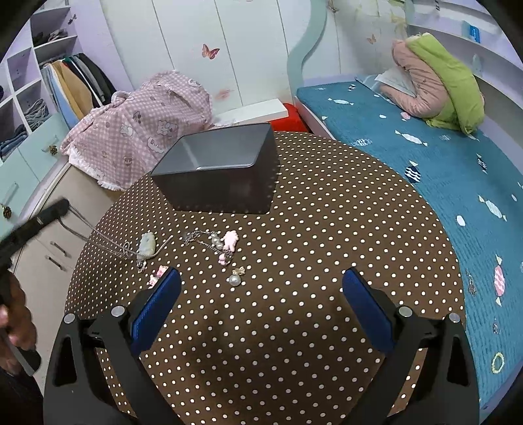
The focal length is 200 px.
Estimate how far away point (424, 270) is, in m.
0.141
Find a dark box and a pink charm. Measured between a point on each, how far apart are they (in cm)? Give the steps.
Dark box: pixel (222, 170), depth ≈ 19.1 cm
Pink charm: pixel (231, 236), depth ≈ 21.4 cm
Offset in the image plane ≈ 6.7 cm
Depth offset = 21.4 - 19.1 = 2.3 cm
Straight-line distance = √(offset in the image plane² + depth offset²) = √(6.7² + 2.3²) = 7.1 cm
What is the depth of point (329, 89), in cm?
116.2
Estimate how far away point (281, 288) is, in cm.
17.2
